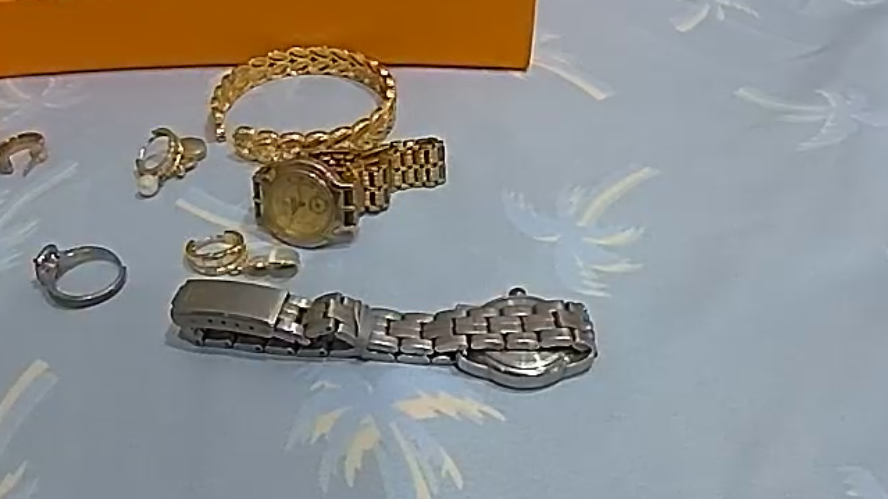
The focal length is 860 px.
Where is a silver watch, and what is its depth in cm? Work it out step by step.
Position in the image: (524, 339)
Endpoints: (176, 293), (595, 349)
Span in the image = √((595 - 176)² + (349 - 293)²) = 423 px
True span ≈ 9.2 cm
Distance = focal length · true span / span in the image = 860 · 9.2 / 423 = 18.7 cm
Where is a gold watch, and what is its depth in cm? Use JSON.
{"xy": [307, 202], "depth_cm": 20.7}
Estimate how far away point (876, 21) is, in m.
0.302
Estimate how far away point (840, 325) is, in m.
0.190
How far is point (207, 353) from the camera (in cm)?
18.5
